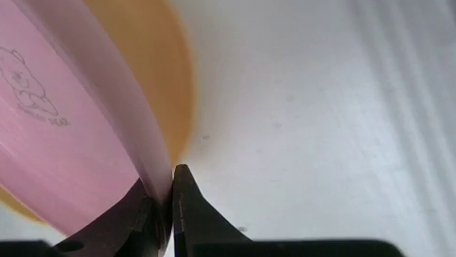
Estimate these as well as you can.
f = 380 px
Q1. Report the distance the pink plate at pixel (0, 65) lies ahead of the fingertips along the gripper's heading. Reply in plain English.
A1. Around 3.1cm to go.

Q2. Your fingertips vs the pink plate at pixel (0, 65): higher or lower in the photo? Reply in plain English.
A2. The fingertips are lower in the photo.

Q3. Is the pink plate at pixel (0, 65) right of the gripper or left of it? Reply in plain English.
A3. Left, no doubt.

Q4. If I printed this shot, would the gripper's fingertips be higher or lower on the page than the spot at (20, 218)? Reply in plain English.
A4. The gripper's fingertips are higher in the shot.

